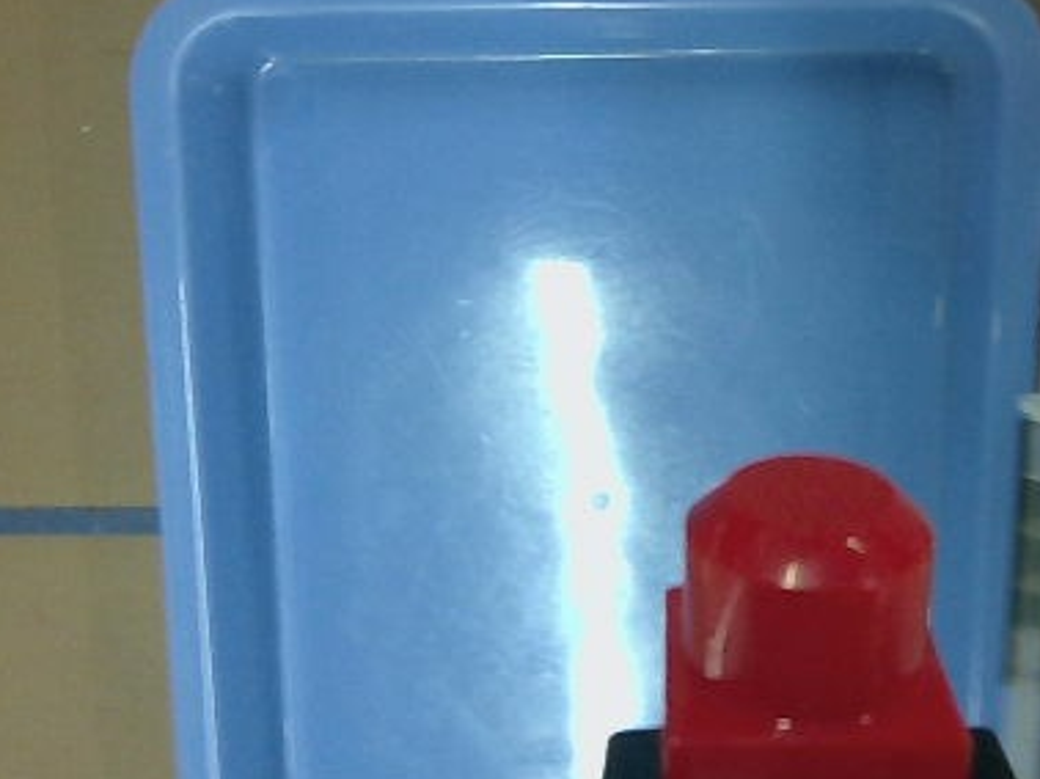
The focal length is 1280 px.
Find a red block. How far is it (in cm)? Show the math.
Location: (813, 736)
Opposite edges: (667, 730), (964, 730)
Size in the image = 964 - 667 = 297 px
Physical size ≈ 3.1 cm
Depth = focal length × physical size / size in the image = 1280 × 3.1 / 297 = 13.4 cm
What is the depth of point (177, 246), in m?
0.379
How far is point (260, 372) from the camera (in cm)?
41.0
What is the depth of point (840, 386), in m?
0.403
